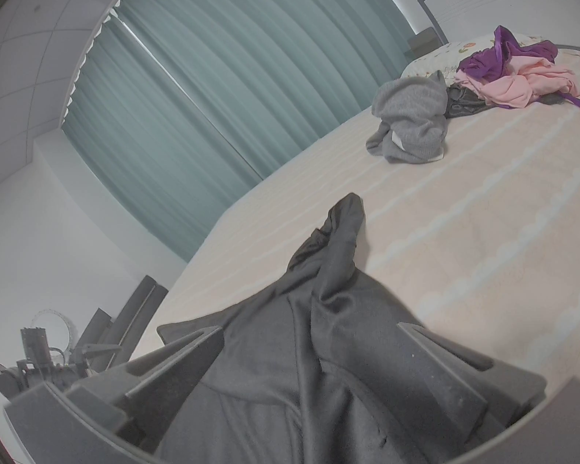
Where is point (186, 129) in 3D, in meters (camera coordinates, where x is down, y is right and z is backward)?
(-0.869, -0.899, -1.417)

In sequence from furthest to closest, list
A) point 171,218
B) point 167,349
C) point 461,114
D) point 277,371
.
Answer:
point 171,218 > point 461,114 > point 277,371 > point 167,349

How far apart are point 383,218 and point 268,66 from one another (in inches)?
58.59

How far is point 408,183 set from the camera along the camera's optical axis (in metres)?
0.245

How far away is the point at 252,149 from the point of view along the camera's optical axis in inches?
58.66

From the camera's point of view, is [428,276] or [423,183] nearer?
[428,276]

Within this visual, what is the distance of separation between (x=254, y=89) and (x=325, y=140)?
788 millimetres

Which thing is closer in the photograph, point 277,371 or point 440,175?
point 277,371

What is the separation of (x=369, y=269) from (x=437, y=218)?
0.095 m

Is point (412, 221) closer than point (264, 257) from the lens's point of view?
Yes

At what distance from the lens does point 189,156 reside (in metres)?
1.556

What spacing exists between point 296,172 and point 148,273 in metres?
2.206

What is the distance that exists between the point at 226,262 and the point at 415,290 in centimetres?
49.0

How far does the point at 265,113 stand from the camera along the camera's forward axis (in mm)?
1313

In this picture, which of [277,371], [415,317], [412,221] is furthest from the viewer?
[412,221]

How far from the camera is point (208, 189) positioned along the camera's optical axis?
1741 mm

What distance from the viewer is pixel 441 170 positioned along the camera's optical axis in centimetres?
21.3

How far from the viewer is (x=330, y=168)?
1.730 ft

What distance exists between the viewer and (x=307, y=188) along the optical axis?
0.527 meters

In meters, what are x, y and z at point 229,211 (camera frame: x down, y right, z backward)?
(-0.143, -0.418, -1.296)

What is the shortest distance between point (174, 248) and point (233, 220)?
6.050 feet

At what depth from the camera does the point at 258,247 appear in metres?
0.447

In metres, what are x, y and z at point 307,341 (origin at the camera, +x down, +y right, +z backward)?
(0.105, 0.016, -0.166)
